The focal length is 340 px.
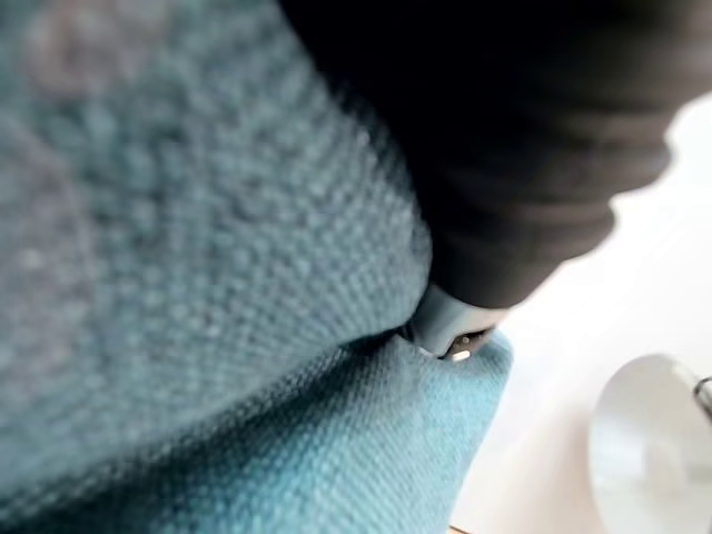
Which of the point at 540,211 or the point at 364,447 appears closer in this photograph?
the point at 540,211

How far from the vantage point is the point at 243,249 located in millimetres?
68

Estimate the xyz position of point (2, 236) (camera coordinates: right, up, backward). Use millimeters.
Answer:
(-53, 6, -49)

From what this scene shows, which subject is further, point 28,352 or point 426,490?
point 426,490

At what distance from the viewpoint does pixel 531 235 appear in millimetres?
64

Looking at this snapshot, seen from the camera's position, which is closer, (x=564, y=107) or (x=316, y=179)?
(x=564, y=107)

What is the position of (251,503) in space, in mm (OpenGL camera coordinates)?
(-24, -49, -72)

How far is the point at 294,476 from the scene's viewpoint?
0.078 metres

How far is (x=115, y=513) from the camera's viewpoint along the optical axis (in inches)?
2.48

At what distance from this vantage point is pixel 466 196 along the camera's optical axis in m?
0.068

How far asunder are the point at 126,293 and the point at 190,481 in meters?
0.043

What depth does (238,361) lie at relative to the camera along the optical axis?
0.254 feet

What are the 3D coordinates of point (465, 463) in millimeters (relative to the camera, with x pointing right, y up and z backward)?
(33, -63, -113)

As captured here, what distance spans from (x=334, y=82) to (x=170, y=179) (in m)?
0.035

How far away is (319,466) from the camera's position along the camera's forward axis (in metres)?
0.080

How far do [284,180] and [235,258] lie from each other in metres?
0.018

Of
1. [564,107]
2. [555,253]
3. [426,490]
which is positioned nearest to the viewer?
[564,107]

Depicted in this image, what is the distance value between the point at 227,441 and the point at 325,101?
0.080 m

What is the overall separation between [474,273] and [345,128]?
0.139 ft

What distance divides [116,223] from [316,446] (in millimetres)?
64

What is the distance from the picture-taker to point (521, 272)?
0.072 meters

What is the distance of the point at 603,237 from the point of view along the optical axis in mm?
72

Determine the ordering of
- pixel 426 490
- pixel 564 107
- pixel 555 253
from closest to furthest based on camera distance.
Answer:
pixel 564 107
pixel 555 253
pixel 426 490
